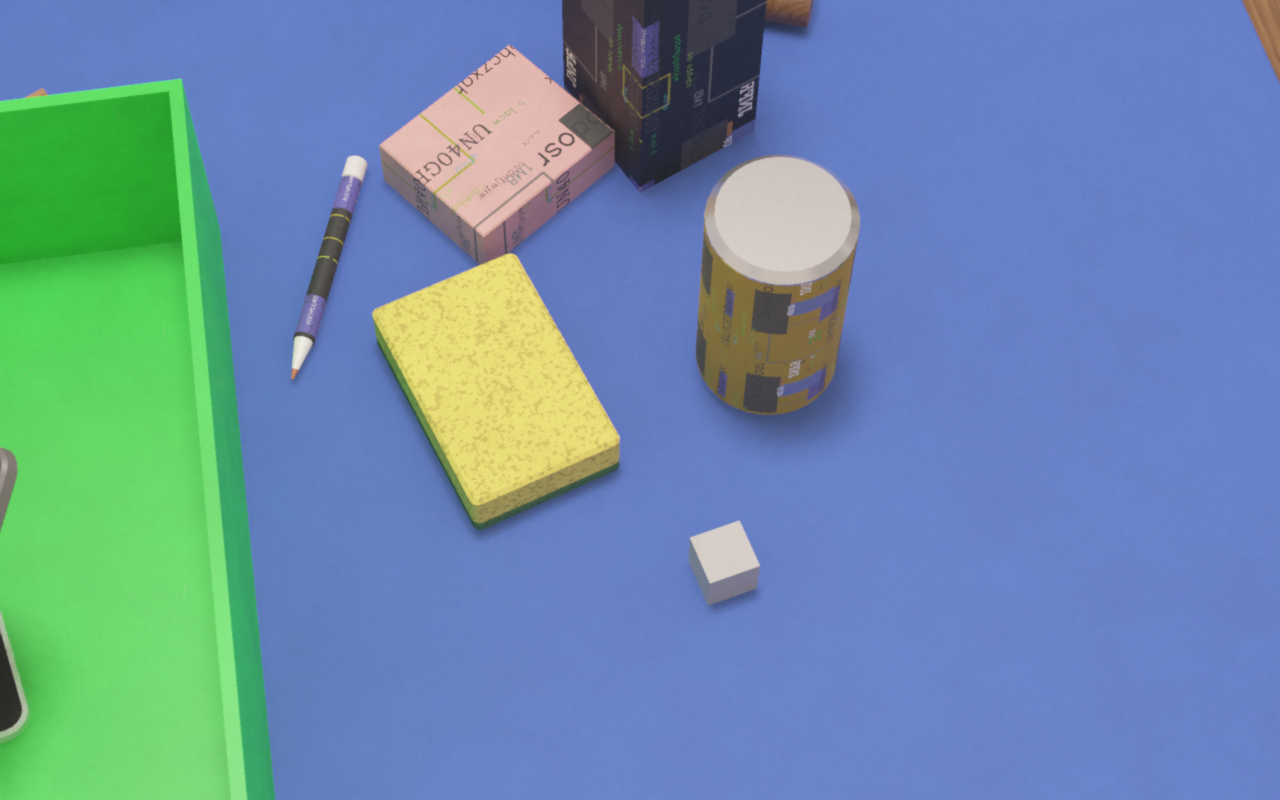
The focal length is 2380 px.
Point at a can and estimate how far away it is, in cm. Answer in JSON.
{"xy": [774, 283], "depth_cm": 99.5}
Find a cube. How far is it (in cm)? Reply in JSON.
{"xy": [723, 562], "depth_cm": 103.7}
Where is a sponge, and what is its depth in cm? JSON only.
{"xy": [496, 391], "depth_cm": 107.1}
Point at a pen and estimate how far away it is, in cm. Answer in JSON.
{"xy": [327, 260], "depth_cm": 112.5}
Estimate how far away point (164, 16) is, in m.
1.206
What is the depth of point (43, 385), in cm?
109.8
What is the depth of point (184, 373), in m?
1.102
